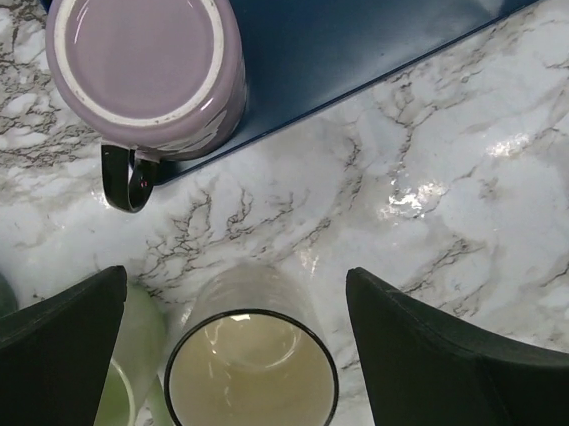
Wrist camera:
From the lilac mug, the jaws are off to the right as seen in the photo.
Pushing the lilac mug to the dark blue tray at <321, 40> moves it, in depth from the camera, farther
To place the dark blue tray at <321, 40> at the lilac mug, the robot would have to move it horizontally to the left in the image.
